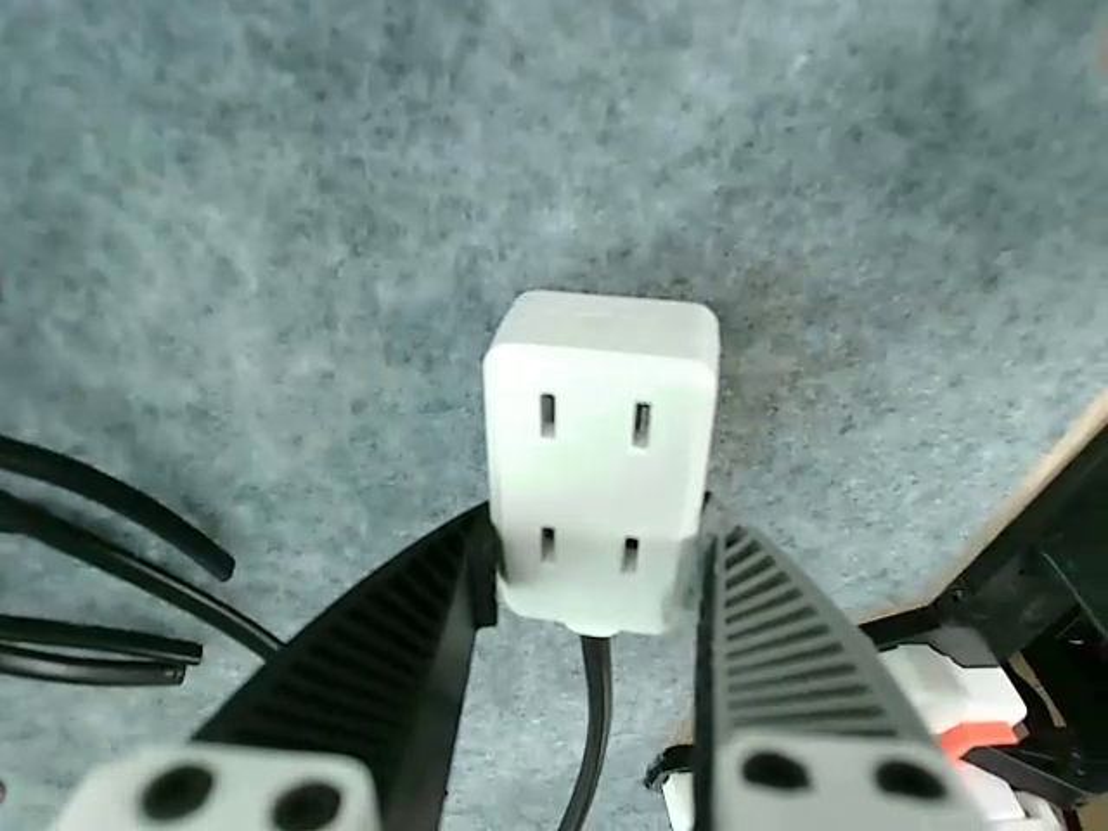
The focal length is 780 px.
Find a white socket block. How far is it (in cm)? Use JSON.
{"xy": [601, 385], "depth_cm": 10.3}
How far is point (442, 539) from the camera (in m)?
0.117
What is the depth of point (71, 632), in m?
0.152
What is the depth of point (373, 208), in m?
0.107
